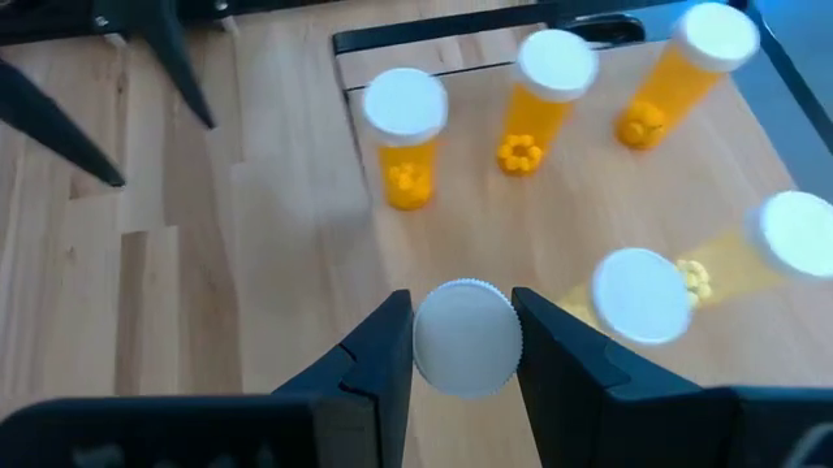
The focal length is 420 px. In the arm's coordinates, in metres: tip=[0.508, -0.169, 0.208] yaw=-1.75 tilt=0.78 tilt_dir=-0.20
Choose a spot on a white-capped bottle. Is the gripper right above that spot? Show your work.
White-capped bottle: at (467, 337)
Where the gripper would land: (465, 306)
Offset right in the picture ≈ -0.001 m
Offset up in the picture ≈ -0.010 m
Picture right, in the arm's axes = (cos(yaw), sin(yaw)) = (cos(-1.75), sin(-1.75)) = (-0.178, -0.984)
Picture up, in the arm's axes = (-sin(yaw), cos(yaw)) = (0.984, -0.178)
Move = offset right × picture right + offset up × picture up = -0.001 × (-0.178, -0.984) + (-0.010) × (0.984, -0.178) = (-0.010, 0.003) m
Target = tip + move = (0.508, -0.169) + (-0.010, 0.003) = (0.498, -0.166) m
Length of the move = √((-0.010)² + 0.003²) = 0.010 m
Lined up (within 0.02 m)? 0.010 < 0.02, so yes
